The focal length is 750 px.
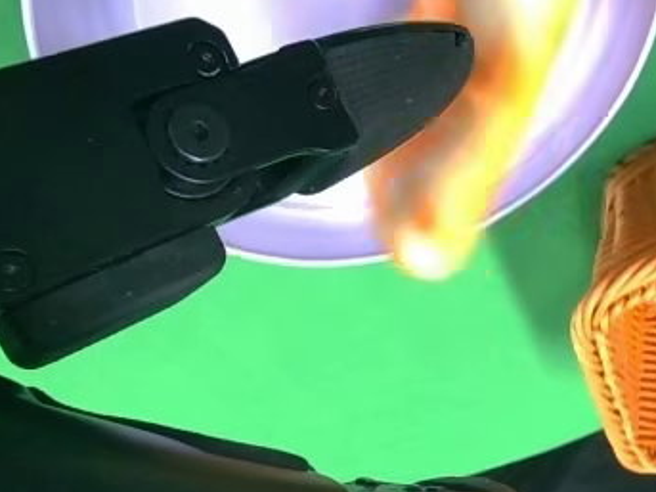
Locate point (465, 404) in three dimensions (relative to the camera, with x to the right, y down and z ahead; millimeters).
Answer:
(80, 92, 423)

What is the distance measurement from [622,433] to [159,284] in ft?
1.017

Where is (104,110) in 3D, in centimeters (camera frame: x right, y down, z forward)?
(-2.2, -1.3, 7.8)

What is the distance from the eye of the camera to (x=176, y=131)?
0.262 ft

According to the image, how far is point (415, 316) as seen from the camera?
14.15 inches

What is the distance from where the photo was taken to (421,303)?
0.353m

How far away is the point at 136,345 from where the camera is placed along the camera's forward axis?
1.124ft

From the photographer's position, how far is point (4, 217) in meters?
0.071

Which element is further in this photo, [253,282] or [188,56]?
[253,282]

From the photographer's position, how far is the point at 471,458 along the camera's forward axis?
0.471 m

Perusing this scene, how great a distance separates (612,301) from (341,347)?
14.3 centimetres

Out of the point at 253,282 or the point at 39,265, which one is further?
the point at 253,282

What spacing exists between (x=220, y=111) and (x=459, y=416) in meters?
0.377

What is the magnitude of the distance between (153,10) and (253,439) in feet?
0.835

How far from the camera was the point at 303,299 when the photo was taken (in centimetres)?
33.8

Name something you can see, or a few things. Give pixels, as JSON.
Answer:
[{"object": "bread", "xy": [488, 64]}]

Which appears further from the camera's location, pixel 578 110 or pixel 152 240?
pixel 578 110

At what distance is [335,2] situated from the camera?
24.0 centimetres
